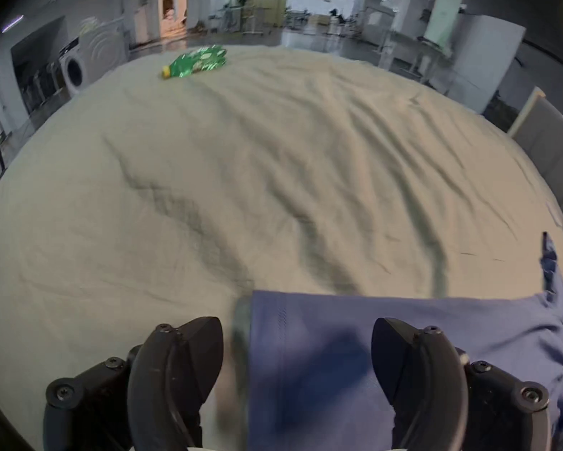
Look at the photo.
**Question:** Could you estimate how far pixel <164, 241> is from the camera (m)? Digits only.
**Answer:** 0.14

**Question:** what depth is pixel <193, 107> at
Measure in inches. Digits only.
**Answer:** 10

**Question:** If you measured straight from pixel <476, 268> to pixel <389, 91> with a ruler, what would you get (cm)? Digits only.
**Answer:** 44

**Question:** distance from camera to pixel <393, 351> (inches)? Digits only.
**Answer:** 3

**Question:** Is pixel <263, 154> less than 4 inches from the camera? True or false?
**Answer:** false

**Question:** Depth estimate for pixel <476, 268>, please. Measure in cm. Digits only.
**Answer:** 14

